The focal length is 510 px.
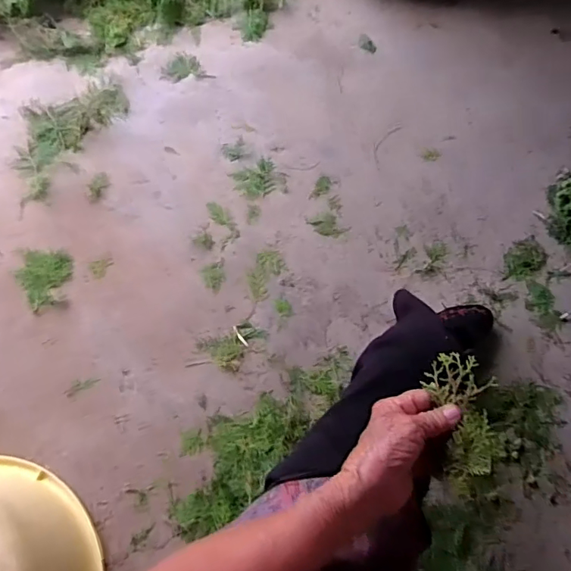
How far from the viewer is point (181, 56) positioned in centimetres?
119.4

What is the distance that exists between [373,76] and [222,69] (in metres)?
0.356

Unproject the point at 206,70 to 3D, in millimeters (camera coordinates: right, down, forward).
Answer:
(-185, -502, 1179)

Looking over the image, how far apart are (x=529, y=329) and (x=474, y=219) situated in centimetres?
24.5

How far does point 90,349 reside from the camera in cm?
94.2

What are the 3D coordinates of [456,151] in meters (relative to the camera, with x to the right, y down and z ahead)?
(0.367, -0.289, 1.088)

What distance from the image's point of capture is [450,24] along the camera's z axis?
130.4 centimetres

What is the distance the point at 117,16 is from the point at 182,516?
3.660 ft

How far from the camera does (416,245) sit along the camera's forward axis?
3.346 feet

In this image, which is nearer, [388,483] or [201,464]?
[388,483]

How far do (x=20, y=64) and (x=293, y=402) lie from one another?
99.6 centimetres

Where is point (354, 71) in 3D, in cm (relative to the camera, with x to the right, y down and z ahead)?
(16.2, -50.6, 119.6)

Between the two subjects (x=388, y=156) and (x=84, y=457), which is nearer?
(x=84, y=457)

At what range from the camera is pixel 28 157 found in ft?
3.556

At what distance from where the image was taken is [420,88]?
3.881ft

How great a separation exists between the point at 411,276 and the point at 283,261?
25.3 centimetres

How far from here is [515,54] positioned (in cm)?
123.3

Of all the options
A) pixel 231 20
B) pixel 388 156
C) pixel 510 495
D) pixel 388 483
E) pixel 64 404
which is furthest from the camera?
pixel 231 20

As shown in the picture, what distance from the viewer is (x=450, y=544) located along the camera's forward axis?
0.804m

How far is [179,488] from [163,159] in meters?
0.664

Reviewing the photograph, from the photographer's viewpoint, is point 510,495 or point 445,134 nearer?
point 510,495

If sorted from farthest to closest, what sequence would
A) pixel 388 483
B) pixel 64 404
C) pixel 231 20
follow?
pixel 231 20 > pixel 64 404 > pixel 388 483

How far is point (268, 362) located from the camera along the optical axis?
0.933 meters
